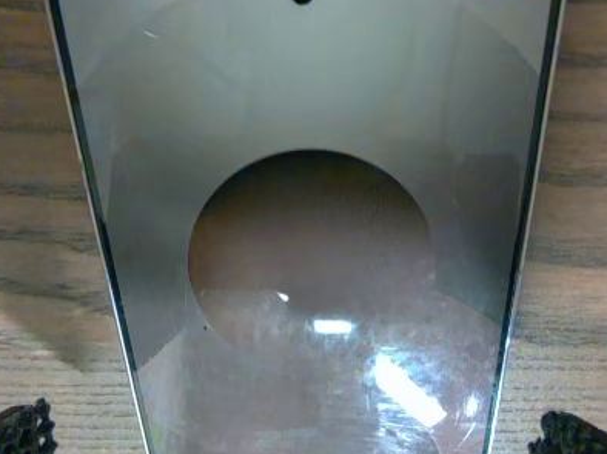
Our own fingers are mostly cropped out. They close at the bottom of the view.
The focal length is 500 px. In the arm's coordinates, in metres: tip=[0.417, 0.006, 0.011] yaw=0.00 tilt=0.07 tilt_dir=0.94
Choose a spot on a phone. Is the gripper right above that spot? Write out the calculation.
Phone: at (310, 117)
Going straight down, the gripper lands at: (298, 387)
Offset right in the image: about 0.001 m
Offset up in the image: about 0.058 m
Image right, in the arm's axes = (cos(yaw), sin(yaw)) = (cos(0.00), sin(0.00)) = (1.000, 0.000)
Image up, in the arm's axes = (-sin(yaw), cos(yaw)) = (0.000, 1.000)
Move = offset right * image right + offset up * image up = 0.001 * (1.000, 0.000) + 0.058 * (0.000, 1.000) = (0.001, 0.058) m
Goal = tip + move = (0.417, 0.006) + (0.001, 0.058) = (0.418, 0.064) m
Length of the move = sqrt(0.001^2 + 0.058^2) = 0.058 m
Lined up (within 0.02 m)? 0.058 >= 0.02, so no
